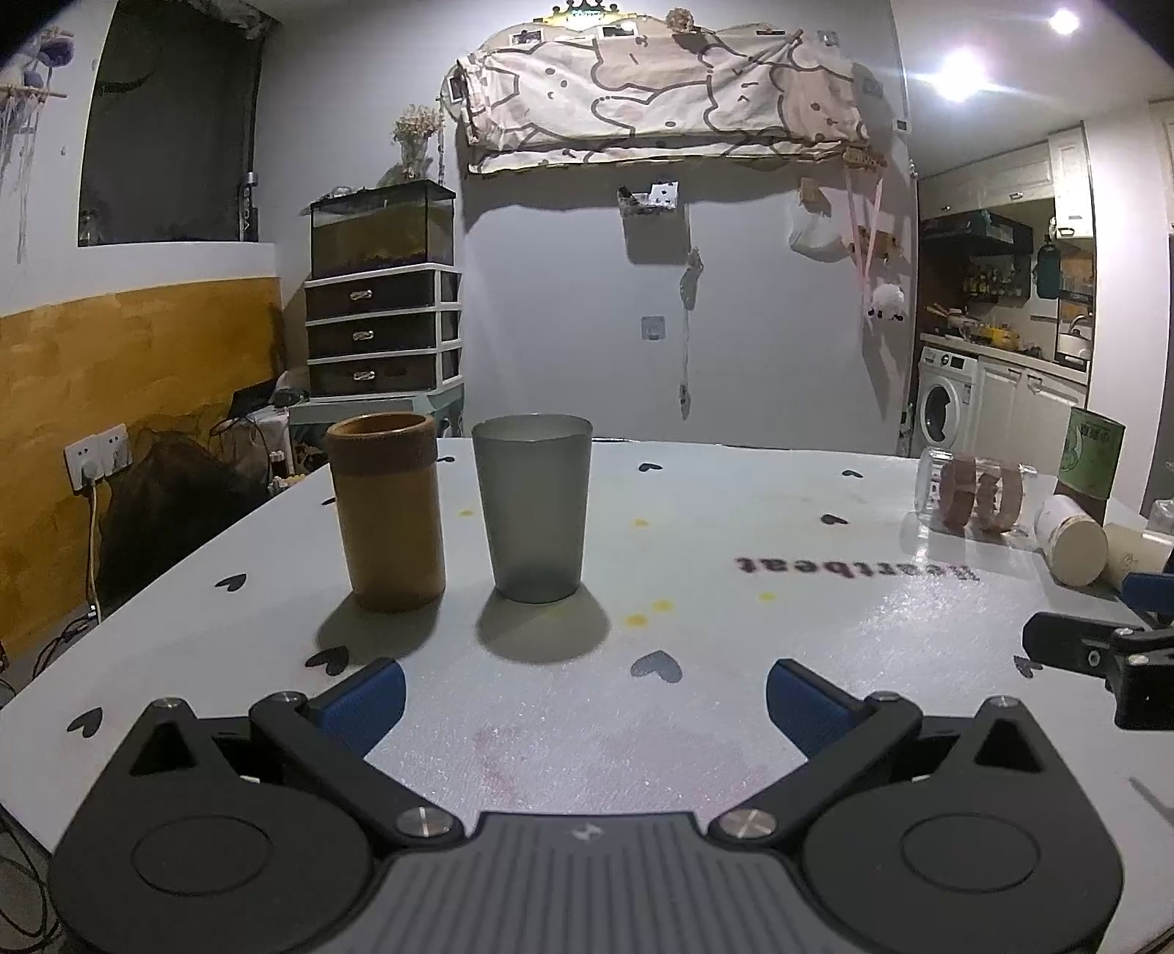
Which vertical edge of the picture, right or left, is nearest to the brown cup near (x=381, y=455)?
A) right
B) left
B
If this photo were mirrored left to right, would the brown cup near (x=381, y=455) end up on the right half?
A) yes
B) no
A
